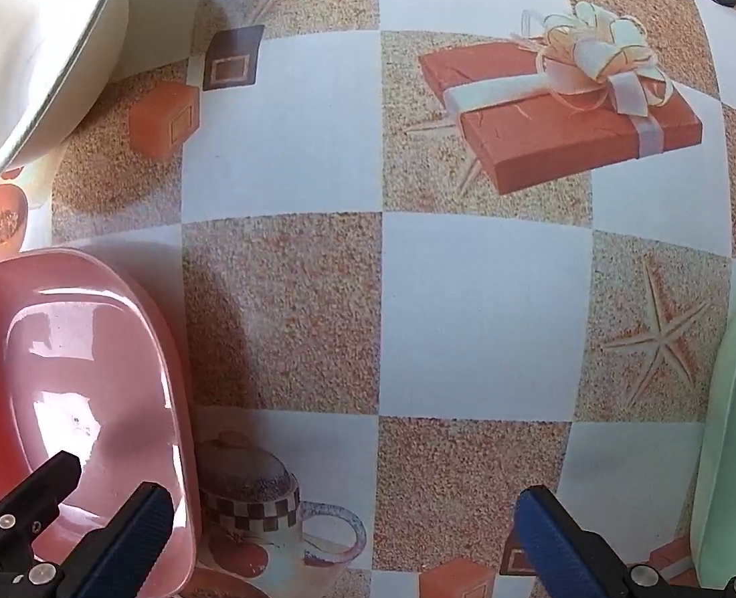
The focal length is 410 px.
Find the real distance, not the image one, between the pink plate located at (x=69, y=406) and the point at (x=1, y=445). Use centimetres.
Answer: Estimated: 5.3 cm.
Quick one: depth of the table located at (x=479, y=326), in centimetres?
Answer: It's about 10.3 cm away.
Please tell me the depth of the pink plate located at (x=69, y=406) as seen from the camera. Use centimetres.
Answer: Somewhere near 11.8 cm.
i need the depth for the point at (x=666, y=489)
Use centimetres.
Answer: Roughly 10.1 cm.
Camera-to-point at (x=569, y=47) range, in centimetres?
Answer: I'd estimate 9.2 cm.
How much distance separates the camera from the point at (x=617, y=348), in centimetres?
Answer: Estimated at 10.0 cm.
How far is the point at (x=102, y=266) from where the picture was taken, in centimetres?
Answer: It's roughly 9.8 cm from the lens.
